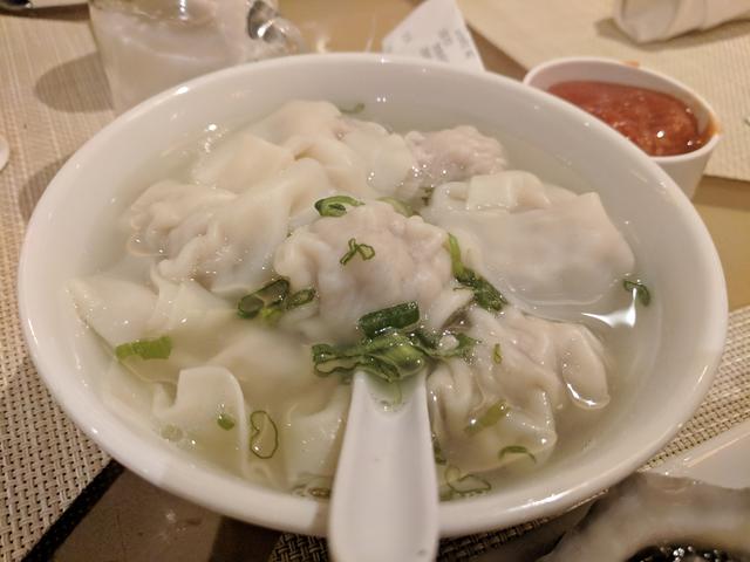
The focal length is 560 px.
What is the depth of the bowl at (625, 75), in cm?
25.7
